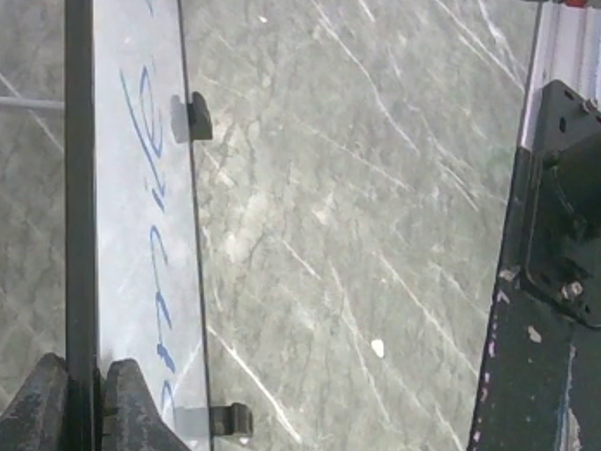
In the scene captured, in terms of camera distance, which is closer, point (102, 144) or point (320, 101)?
point (102, 144)

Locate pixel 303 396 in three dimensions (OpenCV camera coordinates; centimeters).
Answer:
(0.1, 8.9, 39.1)

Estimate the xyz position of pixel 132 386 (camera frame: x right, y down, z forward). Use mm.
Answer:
(-28, 27, 121)

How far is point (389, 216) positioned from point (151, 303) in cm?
30.7

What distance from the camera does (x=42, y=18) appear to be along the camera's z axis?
39.0 centimetres

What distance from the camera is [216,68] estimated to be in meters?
0.450

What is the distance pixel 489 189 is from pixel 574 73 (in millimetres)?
183

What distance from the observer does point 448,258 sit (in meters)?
0.501

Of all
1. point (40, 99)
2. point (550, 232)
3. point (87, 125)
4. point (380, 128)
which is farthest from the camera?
point (550, 232)

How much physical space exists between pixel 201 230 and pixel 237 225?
0.078ft

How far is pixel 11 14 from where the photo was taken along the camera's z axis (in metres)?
0.379

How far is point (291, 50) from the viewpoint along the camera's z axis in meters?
0.495

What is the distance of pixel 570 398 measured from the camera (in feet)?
1.664

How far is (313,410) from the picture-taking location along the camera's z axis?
0.391 m

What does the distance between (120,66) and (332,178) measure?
0.294m

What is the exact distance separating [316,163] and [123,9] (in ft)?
0.899

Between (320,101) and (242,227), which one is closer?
(242,227)

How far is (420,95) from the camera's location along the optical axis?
0.553 m

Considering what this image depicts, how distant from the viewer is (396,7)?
57.9cm

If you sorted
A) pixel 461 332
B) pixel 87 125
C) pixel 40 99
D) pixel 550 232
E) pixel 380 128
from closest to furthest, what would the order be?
1. pixel 87 125
2. pixel 40 99
3. pixel 461 332
4. pixel 380 128
5. pixel 550 232

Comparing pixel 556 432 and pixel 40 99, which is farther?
pixel 556 432

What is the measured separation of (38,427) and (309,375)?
309 mm

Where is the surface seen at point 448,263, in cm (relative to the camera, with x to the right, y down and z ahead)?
(8.9, 2.5, 49.9)
